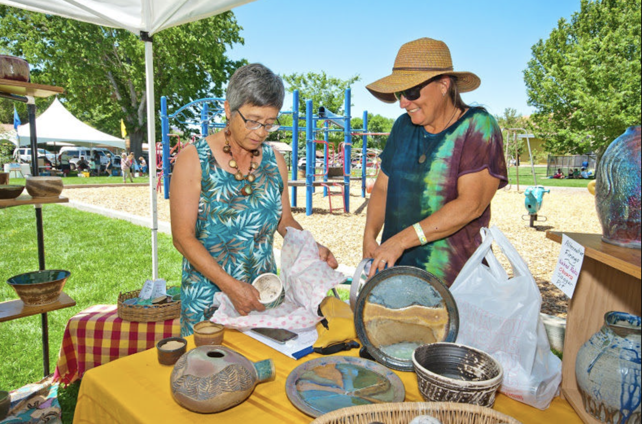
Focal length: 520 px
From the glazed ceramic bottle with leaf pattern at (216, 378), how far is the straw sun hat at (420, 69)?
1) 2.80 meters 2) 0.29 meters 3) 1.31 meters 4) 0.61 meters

3) 1.31 meters

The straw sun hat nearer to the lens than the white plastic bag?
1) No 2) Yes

1) No

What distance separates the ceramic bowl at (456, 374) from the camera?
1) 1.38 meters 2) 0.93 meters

1) 1.38 meters

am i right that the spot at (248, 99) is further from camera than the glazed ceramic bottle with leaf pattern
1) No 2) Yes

2) Yes

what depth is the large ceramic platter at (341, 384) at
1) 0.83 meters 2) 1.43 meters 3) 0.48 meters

2) 1.43 meters

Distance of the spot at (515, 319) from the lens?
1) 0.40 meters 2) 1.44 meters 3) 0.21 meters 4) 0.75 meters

2) 1.44 meters

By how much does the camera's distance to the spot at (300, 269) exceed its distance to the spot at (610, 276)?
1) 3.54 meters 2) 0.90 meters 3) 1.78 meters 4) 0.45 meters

4) 0.45 meters

